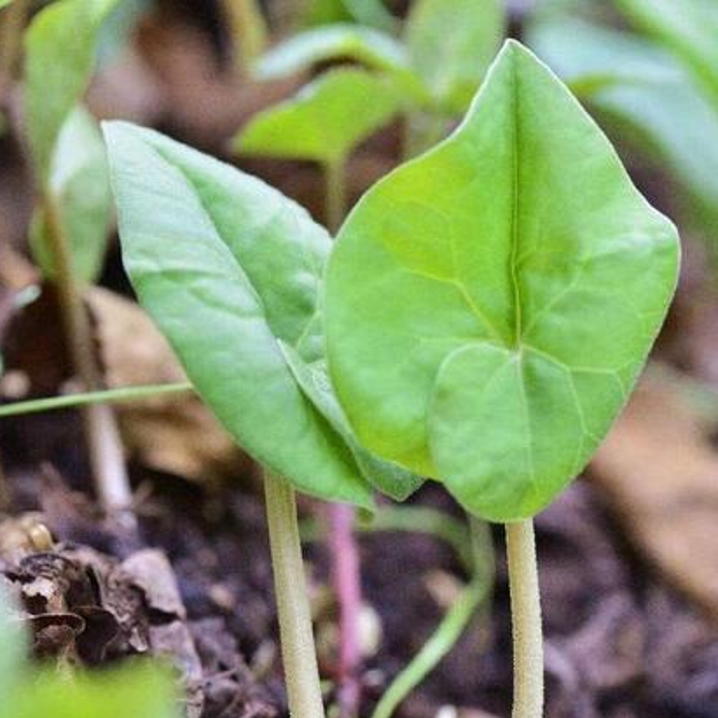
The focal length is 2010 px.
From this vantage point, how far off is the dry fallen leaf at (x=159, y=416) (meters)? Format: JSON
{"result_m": 0.346}
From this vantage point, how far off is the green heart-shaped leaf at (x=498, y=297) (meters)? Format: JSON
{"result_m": 0.235}
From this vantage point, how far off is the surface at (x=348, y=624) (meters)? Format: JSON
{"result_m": 0.318}
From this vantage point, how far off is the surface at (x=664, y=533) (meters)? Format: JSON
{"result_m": 0.394}
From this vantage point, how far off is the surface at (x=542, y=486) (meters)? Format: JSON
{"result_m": 0.228}
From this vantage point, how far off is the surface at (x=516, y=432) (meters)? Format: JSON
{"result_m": 0.229}
